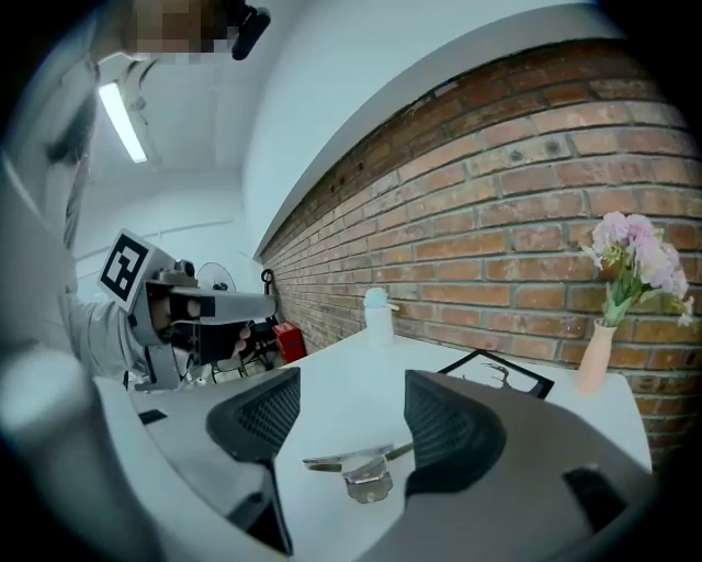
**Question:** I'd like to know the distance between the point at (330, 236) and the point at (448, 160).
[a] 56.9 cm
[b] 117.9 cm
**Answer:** a

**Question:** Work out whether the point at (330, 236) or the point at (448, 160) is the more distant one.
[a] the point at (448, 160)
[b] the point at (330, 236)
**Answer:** b

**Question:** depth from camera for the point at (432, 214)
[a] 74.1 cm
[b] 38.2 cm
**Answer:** b

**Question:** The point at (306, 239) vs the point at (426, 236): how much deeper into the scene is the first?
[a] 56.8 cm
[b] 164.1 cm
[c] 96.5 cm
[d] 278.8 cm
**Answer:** a

